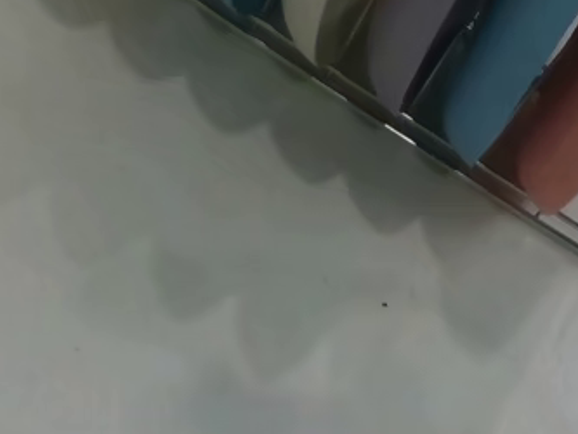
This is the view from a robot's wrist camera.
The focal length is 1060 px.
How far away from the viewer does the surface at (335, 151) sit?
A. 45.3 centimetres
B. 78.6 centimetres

A

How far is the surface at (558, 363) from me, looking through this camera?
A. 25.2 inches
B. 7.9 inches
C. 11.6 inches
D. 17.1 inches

D

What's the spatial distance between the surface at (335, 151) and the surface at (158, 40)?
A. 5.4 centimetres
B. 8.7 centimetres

B

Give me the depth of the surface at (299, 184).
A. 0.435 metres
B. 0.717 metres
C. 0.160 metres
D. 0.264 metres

A

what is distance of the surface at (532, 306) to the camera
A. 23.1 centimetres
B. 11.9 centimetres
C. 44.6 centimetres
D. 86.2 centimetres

C

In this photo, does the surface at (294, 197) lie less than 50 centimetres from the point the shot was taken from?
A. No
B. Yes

B

